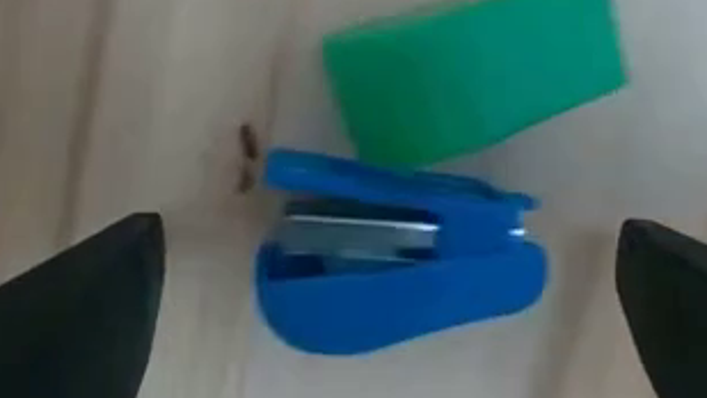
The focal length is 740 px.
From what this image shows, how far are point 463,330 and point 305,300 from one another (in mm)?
34

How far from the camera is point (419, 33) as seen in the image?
8.9 centimetres

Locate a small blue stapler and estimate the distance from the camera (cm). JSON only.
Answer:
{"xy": [396, 266], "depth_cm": 9.9}

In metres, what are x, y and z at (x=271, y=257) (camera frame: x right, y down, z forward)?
(-0.011, 0.007, 0.099)

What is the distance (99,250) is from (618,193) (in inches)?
3.06

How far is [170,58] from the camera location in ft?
0.343

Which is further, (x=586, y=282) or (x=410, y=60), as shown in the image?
(x=586, y=282)

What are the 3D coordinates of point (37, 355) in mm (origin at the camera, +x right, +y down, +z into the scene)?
(-30, 15, 70)

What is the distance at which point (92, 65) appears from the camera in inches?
4.08

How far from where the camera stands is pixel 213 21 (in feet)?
0.340

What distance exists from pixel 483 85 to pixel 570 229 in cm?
3.7

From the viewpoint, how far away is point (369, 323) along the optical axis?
3.97 inches

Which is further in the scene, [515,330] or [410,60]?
[515,330]

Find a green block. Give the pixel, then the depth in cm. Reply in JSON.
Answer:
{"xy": [474, 67], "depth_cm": 9.1}

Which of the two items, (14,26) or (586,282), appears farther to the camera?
(586,282)

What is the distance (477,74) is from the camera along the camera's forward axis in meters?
0.092

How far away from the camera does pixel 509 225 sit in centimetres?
10.0

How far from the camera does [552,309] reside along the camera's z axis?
12.3 centimetres

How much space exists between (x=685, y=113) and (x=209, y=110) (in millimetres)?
72
